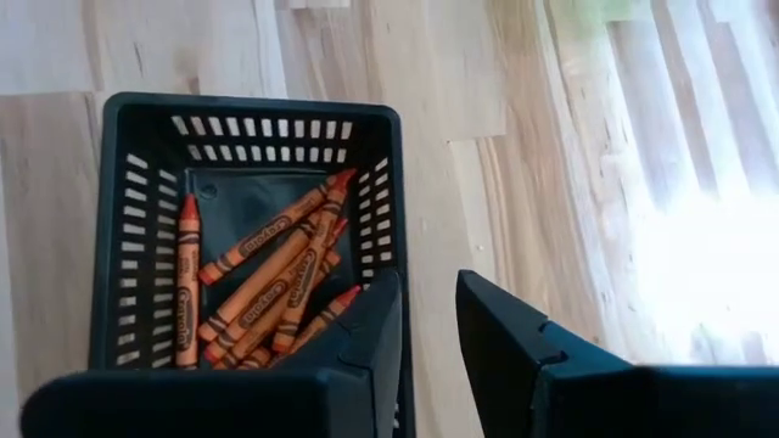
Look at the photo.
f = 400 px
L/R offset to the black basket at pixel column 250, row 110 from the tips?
70 mm left.
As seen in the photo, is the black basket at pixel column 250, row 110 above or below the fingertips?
Above.
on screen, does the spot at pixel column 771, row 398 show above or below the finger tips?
Below.
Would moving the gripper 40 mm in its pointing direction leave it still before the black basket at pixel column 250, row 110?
Yes.
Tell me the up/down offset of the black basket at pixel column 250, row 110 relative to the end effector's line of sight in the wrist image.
41 mm up.
